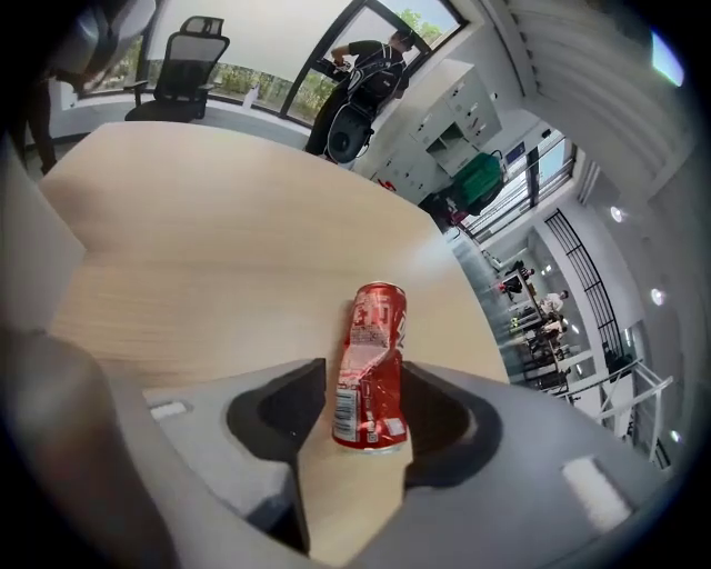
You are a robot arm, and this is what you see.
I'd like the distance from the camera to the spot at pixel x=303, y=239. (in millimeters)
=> around 194 mm
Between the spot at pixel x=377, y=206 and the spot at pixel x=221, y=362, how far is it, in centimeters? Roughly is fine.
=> around 39 cm
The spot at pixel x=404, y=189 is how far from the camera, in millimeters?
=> around 1732 mm
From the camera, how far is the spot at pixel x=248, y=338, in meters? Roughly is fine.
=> around 0.11 m
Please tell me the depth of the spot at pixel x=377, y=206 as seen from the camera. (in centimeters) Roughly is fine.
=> around 38 cm
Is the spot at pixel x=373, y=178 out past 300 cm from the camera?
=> nope
